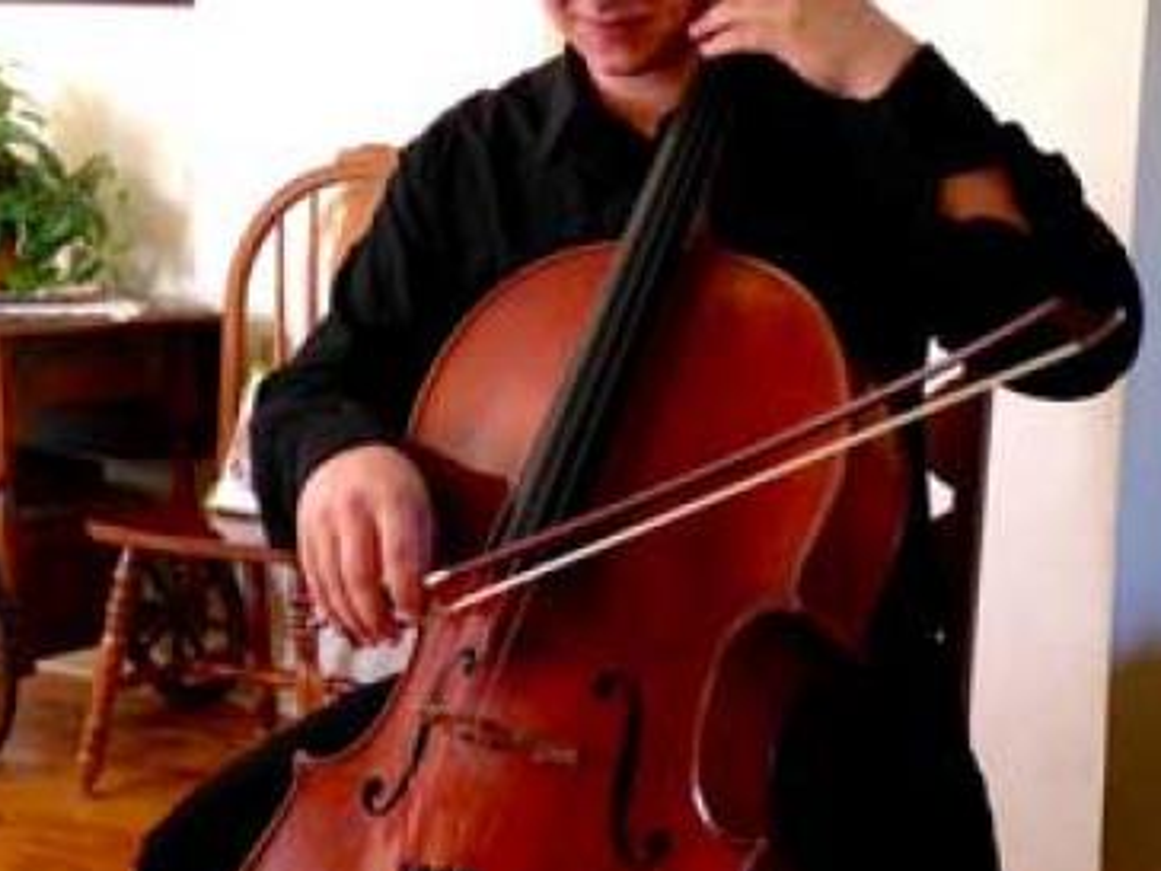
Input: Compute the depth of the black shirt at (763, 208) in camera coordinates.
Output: I'd estimate 10.0 ft.
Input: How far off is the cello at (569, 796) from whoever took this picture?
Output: It's roughly 9.1 ft from the lens.
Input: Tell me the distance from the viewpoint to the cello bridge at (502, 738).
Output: 9.2 ft, roughly.
